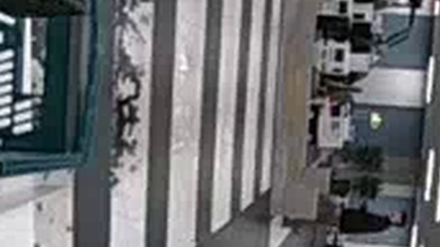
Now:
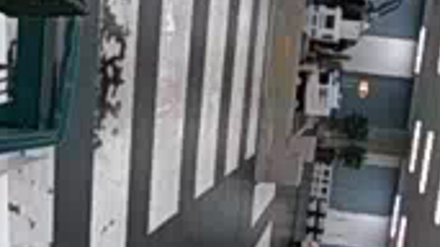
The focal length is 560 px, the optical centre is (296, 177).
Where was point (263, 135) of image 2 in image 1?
[278, 168]
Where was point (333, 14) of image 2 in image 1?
[342, 47]
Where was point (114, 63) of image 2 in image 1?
[129, 102]
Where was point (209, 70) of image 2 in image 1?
[222, 106]
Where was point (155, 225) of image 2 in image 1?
out of view
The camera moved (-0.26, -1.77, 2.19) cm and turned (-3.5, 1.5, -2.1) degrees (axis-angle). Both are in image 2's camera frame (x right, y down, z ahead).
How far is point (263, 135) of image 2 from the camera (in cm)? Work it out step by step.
In image 1: (278, 168)
Lens distortion: small
Without the rotation = (278, 168) rotated by (3.5, -1.5, 2.1) degrees = (264, 133)
Disparity in y = 133 - 135 = -2 px, too small to triangulate
Depth by eye ≈ 687.8 cm
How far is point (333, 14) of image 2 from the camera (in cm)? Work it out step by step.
In image 1: (342, 47)
Lens distortion: small
Without the rotation = (342, 47) rotated by (3.5, -1.5, 2.1) degrees = (333, 12)
Disparity in y = 12 - 14 = -2 px, too small to triangulate
Depth by eye ≈ 903.3 cm
